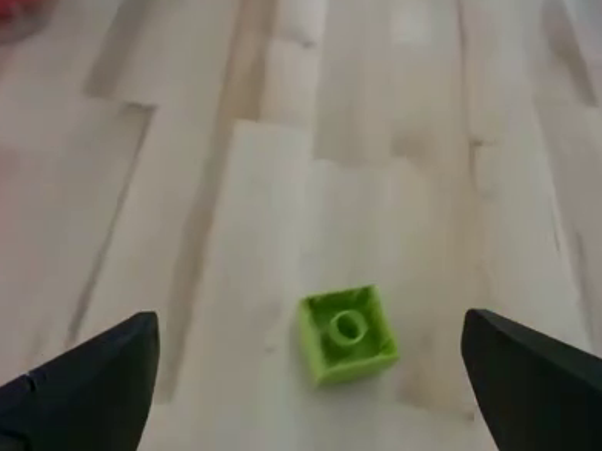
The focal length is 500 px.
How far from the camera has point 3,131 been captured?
247 mm

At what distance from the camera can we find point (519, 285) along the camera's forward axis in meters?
0.242

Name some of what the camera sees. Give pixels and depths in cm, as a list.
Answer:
- little green block (347, 333): 19.9 cm

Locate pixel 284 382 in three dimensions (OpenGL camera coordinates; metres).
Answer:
(-0.007, -0.063, -0.198)

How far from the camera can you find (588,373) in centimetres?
7.6

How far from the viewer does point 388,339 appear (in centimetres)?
19.3

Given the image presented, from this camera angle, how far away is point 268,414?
0.190 metres

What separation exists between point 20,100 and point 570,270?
11.67 inches

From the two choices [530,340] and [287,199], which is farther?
[287,199]

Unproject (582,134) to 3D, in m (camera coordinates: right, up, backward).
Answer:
(0.168, 0.054, -0.311)

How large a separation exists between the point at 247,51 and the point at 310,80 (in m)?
0.044

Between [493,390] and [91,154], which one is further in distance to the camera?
[91,154]

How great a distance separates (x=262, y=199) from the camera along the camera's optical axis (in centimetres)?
24.7

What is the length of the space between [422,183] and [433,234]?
0.032 meters

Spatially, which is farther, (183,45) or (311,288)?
(183,45)

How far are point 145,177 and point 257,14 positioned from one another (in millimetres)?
153

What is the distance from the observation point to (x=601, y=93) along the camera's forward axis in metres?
0.337

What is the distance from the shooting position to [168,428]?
0.181m
